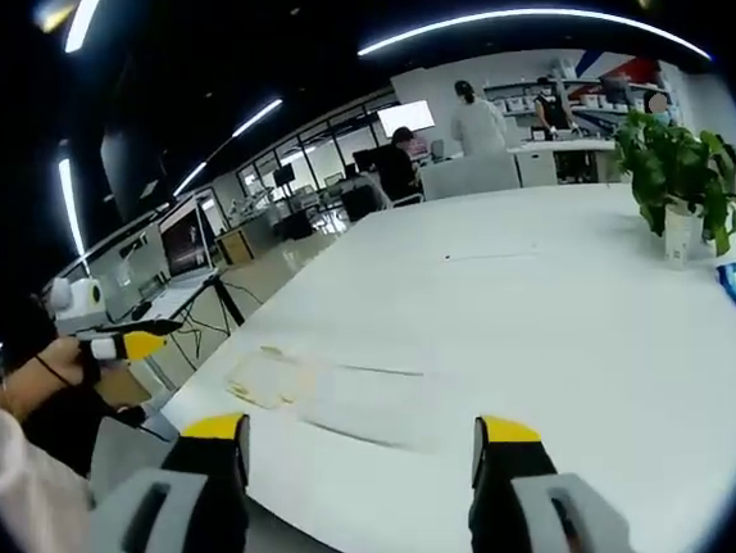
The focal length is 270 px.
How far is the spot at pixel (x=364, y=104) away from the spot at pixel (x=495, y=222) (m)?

About 5.544 metres, straight-line.

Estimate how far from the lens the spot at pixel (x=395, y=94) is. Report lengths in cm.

461.1 centimetres.

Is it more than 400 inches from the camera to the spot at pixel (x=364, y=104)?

No

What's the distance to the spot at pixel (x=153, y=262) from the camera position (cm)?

425.4 centimetres.

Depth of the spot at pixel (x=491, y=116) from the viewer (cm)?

The depth is 187.3 centimetres.

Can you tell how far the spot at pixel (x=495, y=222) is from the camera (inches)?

28.4 inches, roughly.

